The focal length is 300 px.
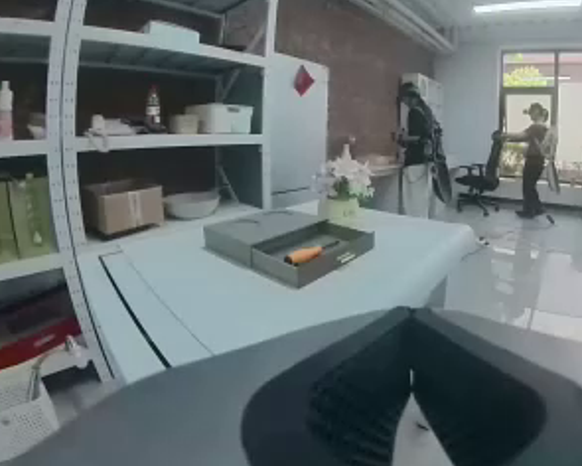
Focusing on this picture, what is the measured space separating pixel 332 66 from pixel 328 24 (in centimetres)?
42.4

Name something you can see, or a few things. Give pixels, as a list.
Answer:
- screwdriver (308,251)

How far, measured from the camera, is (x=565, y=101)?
9.286 feet

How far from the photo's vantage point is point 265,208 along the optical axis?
5.838 ft

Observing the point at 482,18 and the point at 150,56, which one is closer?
the point at 150,56

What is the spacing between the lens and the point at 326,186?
31.50 inches

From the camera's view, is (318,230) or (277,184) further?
(277,184)

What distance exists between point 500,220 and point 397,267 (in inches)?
144.08

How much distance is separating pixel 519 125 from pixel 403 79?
6.946 ft

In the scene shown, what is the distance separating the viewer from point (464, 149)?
13.785ft

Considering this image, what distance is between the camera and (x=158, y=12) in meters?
1.585

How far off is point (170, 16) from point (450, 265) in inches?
82.11

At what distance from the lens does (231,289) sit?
0.544 metres

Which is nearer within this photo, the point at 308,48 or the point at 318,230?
the point at 318,230

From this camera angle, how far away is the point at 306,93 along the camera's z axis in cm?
182.0

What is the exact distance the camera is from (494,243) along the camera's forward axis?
2606mm

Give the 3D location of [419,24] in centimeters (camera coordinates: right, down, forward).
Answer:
(141.7, -254.1, 281.9)

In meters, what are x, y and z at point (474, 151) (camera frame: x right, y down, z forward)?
(2.952, -1.288, 4.099)
